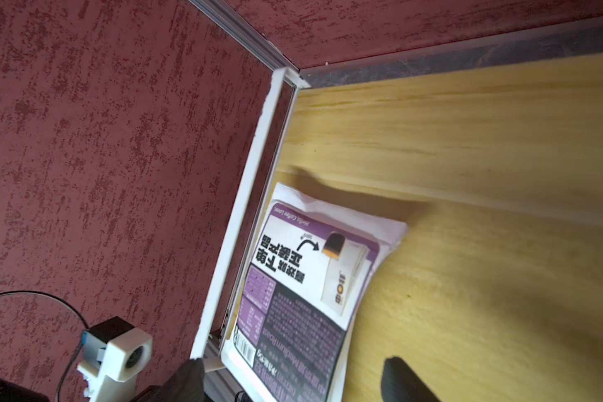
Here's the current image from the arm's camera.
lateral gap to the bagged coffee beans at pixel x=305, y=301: 0.008 m right
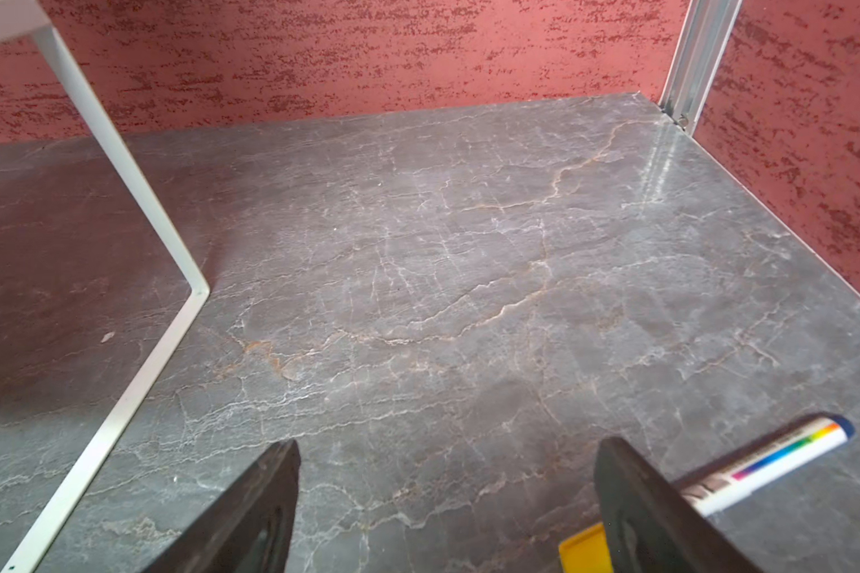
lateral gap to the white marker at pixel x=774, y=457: 0.135 m right
